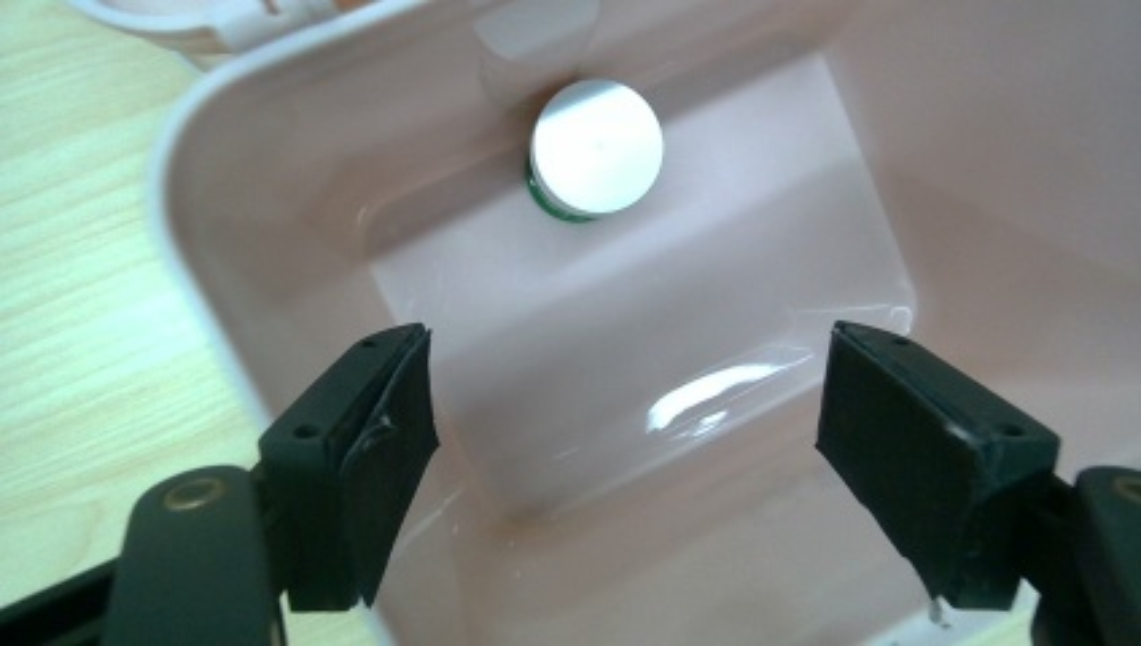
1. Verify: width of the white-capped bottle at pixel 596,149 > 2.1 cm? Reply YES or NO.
YES
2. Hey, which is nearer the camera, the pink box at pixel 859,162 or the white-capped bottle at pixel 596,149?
the white-capped bottle
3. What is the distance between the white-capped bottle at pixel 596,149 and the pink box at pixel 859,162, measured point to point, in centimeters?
roughly 13 cm
